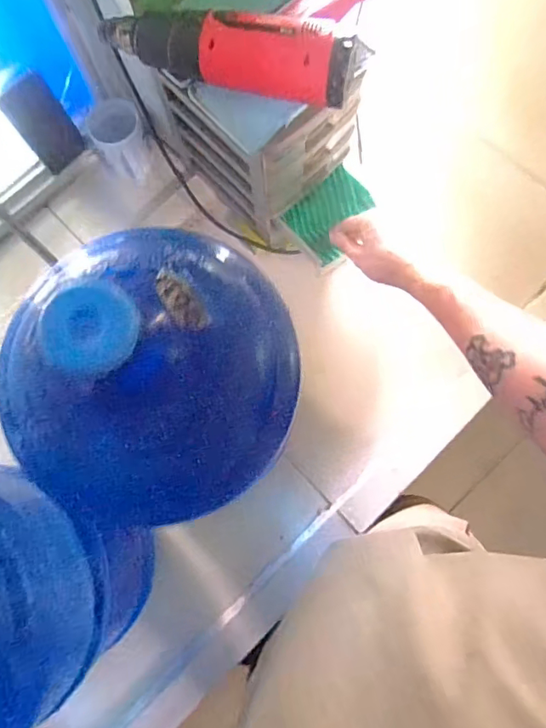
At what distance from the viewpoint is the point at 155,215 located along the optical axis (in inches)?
32.34

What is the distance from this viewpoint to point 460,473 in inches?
56.86

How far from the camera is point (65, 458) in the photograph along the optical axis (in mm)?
422

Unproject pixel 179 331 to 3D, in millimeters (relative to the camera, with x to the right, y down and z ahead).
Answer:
(-72, -26, 394)

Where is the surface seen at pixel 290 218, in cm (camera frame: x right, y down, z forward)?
(2.5, -21.2, 73.6)

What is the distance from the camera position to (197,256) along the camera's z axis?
1.380 feet

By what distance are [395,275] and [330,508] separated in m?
0.360

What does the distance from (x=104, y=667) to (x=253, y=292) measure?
0.594 m

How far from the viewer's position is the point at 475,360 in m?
0.461

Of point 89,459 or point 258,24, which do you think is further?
point 258,24

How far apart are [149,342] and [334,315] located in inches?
18.37

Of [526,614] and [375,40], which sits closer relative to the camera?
[526,614]

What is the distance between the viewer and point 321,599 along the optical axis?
17.87 inches

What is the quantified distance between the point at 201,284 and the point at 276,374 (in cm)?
9.5

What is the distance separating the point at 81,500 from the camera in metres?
0.442

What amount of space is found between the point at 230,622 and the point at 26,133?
76.1 centimetres

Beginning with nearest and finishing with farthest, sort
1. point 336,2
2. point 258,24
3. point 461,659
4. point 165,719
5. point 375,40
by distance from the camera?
point 461,659
point 258,24
point 336,2
point 165,719
point 375,40

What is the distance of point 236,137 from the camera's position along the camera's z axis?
1.855ft

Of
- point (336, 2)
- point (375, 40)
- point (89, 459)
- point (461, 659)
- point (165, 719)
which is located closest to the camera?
point (461, 659)

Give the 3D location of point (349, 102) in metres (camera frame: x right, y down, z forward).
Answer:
(0.091, -0.310, 0.597)

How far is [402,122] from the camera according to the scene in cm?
86.6

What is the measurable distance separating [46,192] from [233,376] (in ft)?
2.094

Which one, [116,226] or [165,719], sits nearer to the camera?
[165,719]
